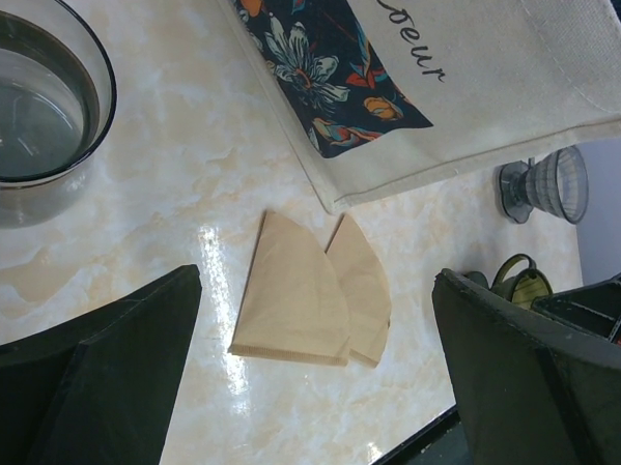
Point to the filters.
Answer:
(316, 278)

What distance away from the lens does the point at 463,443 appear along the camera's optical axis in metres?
0.48

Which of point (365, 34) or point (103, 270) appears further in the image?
point (103, 270)

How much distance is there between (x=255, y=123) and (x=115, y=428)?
0.28m

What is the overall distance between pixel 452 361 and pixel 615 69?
124mm

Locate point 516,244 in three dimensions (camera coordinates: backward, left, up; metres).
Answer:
(-0.579, -0.296, -0.018)

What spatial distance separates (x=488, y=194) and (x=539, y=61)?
15.96 inches

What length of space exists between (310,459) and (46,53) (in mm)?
348

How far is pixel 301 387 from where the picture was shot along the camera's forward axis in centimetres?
35.0

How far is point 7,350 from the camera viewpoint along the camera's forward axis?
0.07 m

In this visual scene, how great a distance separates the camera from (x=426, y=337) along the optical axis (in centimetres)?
45.1

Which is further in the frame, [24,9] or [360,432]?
[360,432]

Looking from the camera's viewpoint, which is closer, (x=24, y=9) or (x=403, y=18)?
(x=24, y=9)

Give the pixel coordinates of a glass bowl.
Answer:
(27, 103)

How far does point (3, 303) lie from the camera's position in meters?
0.23

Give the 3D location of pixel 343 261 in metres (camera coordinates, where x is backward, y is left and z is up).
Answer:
(-0.380, -0.031, -0.027)

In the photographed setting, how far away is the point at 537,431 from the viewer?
0.258 feet

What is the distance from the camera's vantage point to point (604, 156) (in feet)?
2.29

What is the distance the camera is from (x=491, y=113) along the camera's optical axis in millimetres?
202
